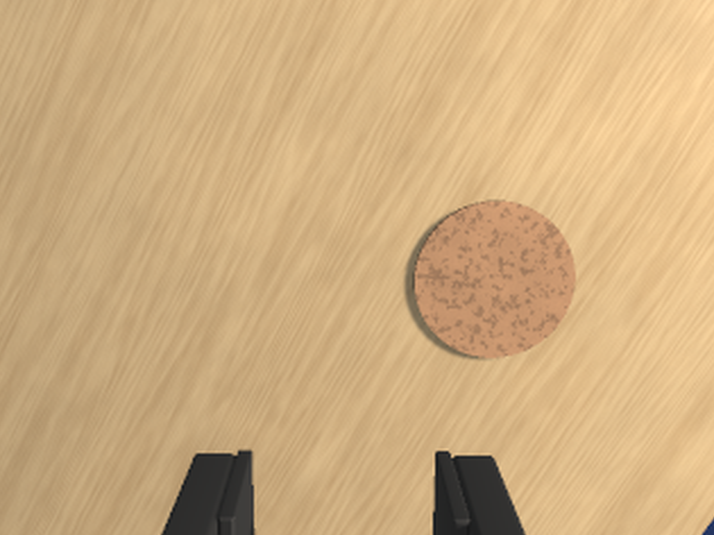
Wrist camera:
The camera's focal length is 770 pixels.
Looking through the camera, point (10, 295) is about 16.8 inches away.
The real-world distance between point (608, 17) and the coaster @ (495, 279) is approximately 5.8 inches.
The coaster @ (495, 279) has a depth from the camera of 16.6 inches.
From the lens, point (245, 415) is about 17.4 inches away.
